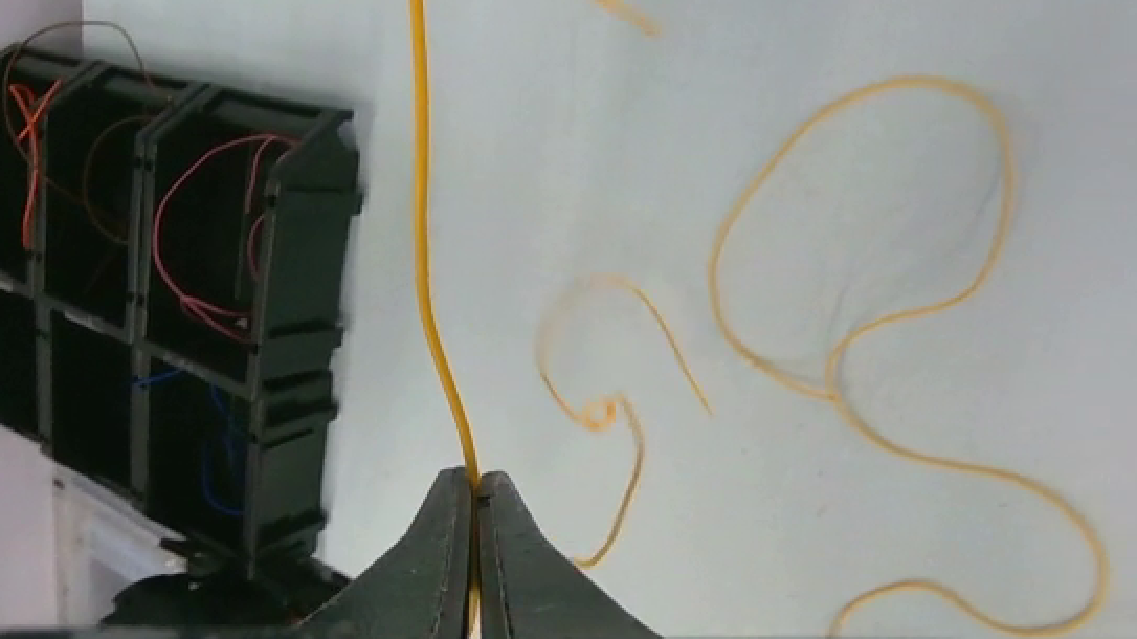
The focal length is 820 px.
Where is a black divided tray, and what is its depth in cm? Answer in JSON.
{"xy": [202, 422], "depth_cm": 61.6}
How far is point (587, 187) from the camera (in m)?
0.443
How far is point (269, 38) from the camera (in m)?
0.543
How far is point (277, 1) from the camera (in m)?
0.533
